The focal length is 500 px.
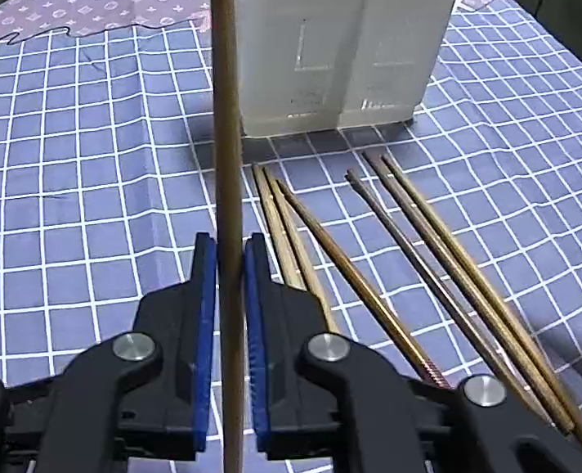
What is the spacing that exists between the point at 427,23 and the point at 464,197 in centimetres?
11.8

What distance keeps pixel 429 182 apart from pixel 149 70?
22.9cm

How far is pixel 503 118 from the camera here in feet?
1.263

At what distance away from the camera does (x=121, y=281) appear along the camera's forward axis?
0.265 m

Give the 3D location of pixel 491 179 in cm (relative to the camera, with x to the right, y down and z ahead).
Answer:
(14.5, -3.5, 34.1)

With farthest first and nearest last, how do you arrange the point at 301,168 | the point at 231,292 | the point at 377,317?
1. the point at 301,168
2. the point at 377,317
3. the point at 231,292

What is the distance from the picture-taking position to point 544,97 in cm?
41.2

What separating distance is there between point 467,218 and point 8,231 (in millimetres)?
290

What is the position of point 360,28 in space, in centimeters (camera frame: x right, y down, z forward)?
(4.4, -12.1, 27.9)

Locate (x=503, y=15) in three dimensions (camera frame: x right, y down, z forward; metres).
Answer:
(0.248, -0.233, 0.493)

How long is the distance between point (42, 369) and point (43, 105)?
20.7 centimetres

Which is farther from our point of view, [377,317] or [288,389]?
[377,317]

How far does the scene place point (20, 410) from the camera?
0.068 metres

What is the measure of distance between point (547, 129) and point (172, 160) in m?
0.307

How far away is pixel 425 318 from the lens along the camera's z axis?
0.275 meters

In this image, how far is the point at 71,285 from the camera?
0.851 ft

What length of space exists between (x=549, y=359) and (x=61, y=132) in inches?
13.83

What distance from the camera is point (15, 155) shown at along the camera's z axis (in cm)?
30.4

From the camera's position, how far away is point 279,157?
0.331 meters

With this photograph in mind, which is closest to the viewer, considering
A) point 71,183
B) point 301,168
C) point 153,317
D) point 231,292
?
point 153,317

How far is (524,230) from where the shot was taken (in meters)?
0.319
